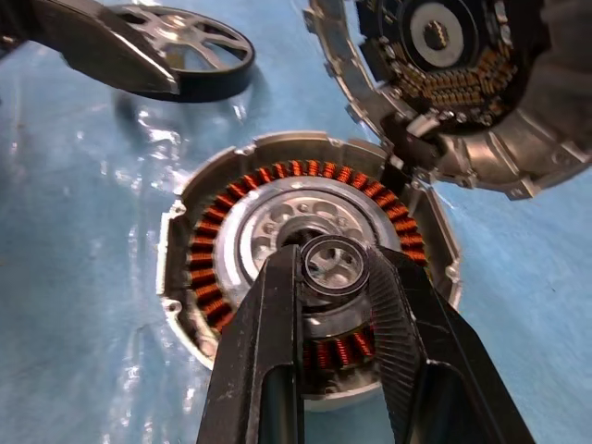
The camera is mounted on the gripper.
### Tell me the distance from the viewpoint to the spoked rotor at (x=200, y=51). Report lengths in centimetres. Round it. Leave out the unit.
18

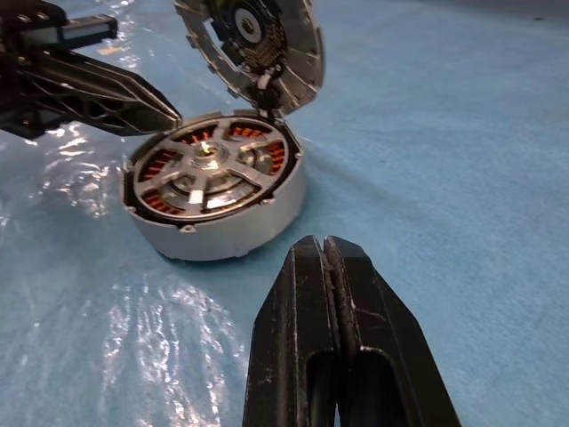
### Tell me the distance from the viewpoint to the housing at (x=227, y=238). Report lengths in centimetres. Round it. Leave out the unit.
16

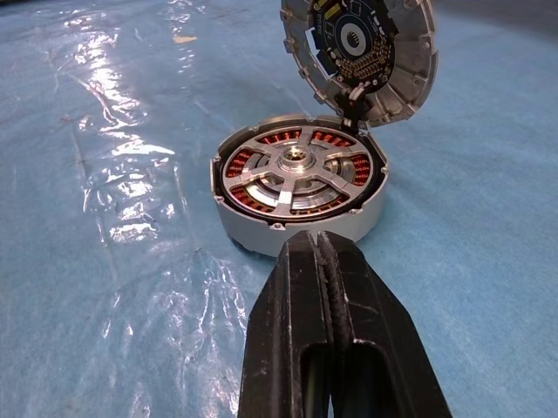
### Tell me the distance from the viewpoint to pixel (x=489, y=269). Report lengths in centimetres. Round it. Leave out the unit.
17

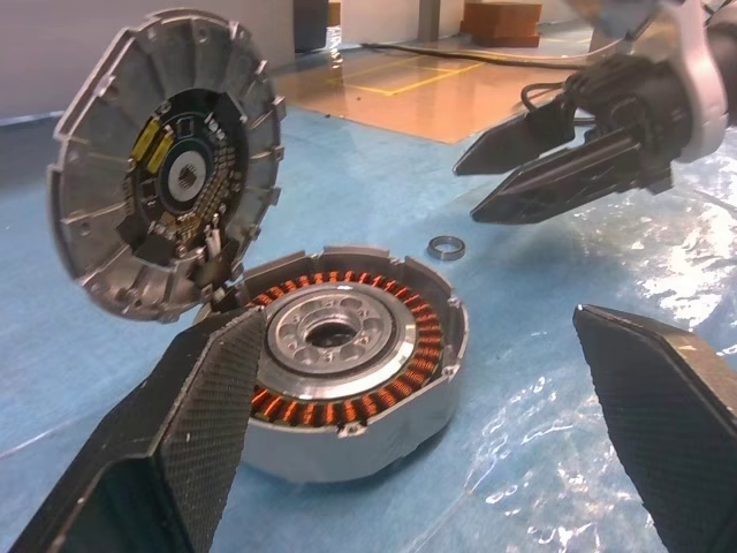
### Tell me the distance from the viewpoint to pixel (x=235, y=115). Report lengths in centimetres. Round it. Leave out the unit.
15

